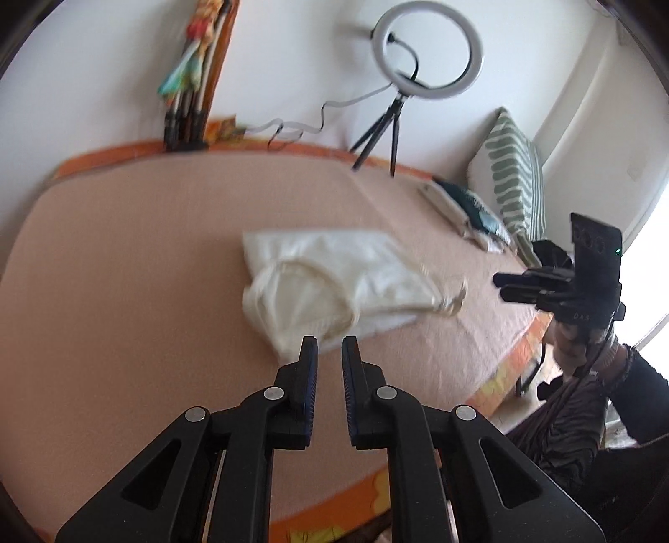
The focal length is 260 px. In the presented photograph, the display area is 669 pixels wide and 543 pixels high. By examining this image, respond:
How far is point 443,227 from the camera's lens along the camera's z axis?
53.6 centimetres

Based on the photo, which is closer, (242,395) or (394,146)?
(242,395)

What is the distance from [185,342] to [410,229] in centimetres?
41.3

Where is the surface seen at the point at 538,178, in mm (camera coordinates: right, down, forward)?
(1070, -499, 914)

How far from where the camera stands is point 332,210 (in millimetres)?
399

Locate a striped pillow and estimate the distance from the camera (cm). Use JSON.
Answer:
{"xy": [510, 176], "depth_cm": 74.5}

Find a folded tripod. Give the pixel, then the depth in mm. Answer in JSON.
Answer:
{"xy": [188, 121], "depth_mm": 352}

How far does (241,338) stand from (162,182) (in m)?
0.282

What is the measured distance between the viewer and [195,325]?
0.686 ft

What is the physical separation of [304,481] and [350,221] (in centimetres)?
35.0

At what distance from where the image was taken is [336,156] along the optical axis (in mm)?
577

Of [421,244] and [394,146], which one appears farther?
[394,146]

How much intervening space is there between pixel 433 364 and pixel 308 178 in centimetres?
36.6

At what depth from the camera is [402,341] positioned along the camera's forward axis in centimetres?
28.1

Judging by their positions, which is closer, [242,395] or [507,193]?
[242,395]

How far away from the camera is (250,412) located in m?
0.068

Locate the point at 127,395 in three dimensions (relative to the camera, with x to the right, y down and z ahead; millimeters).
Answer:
(-163, 97, 142)

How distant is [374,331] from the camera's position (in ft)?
0.895

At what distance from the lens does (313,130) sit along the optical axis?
55.1 cm
